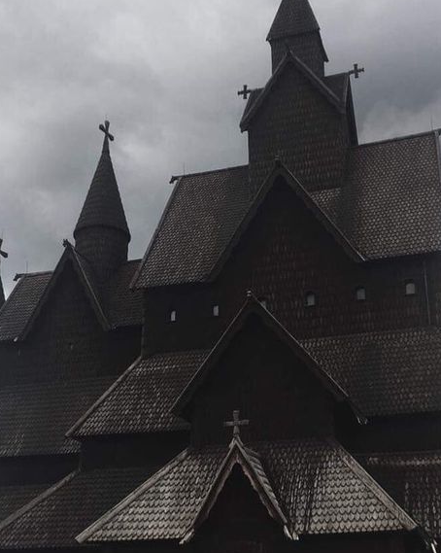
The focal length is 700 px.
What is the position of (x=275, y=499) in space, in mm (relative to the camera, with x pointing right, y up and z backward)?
(1157, -4689, -14521)

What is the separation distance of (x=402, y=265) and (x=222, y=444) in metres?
7.41

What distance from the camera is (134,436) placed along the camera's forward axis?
19188mm

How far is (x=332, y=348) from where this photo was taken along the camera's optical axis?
1955 centimetres

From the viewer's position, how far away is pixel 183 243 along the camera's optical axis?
78.6 feet

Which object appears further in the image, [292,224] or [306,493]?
[292,224]

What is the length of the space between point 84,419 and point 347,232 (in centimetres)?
948

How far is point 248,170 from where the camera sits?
84.9 feet

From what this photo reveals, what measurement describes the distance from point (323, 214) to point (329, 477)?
850 cm

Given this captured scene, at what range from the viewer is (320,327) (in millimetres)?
20224

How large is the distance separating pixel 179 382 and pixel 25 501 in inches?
226

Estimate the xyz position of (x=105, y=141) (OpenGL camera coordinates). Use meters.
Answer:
(-5.01, 5.86, -30.83)

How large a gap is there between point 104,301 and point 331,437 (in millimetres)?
11852

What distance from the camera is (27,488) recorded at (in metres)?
20.9

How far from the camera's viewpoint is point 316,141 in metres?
24.6

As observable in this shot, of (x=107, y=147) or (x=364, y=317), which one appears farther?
(x=107, y=147)

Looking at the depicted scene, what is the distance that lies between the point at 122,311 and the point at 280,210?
6898mm

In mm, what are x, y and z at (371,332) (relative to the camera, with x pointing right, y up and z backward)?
(4271, -1594, -19689)

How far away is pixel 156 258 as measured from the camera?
23.6m

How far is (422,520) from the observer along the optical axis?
14908 mm

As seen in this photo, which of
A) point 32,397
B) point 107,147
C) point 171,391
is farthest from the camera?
point 107,147

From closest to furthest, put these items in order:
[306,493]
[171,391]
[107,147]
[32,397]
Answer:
[306,493] → [171,391] → [32,397] → [107,147]

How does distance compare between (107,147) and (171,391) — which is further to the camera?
(107,147)
